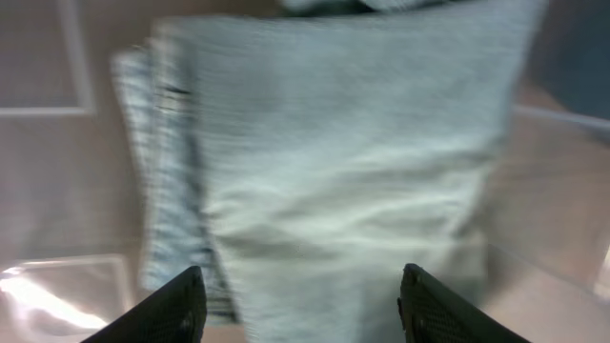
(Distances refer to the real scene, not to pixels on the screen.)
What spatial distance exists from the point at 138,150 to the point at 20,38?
8.5 centimetres

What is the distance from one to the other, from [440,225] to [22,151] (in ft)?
0.94

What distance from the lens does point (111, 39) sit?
0.587 feet

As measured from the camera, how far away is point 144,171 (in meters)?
0.20

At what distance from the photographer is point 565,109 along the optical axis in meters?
0.24

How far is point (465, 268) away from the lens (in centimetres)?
25.8

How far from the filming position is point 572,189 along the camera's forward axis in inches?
10.26

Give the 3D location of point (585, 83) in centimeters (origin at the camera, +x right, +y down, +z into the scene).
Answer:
(21.2, -6.7, 23.2)

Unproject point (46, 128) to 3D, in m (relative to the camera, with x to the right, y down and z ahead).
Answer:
(-0.159, -0.027, 0.188)

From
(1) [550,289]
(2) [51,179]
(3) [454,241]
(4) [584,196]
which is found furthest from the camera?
(1) [550,289]

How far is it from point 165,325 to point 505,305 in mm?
322

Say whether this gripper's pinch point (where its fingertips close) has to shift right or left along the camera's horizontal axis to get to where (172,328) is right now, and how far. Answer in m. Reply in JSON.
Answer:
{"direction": "left", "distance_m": 0.031}

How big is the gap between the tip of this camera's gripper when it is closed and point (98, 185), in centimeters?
17.4

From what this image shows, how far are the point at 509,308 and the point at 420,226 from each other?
15.0cm

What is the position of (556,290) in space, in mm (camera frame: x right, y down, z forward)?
(238, 112, 291)

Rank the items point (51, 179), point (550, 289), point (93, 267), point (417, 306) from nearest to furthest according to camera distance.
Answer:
point (417, 306)
point (51, 179)
point (93, 267)
point (550, 289)

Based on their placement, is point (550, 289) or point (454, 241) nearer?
point (454, 241)

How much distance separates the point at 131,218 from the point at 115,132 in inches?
2.34

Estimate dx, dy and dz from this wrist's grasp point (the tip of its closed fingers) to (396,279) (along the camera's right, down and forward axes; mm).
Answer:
(73, 52, 150)

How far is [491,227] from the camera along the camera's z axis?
26.0cm

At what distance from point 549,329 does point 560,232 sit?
10.8 centimetres

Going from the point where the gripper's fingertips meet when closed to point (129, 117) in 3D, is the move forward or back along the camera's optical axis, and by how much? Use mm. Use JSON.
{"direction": "forward", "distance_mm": 97}

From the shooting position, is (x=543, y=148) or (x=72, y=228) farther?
(x=543, y=148)

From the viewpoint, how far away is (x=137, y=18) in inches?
6.99

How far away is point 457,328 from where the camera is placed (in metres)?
0.06

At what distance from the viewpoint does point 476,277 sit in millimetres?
265
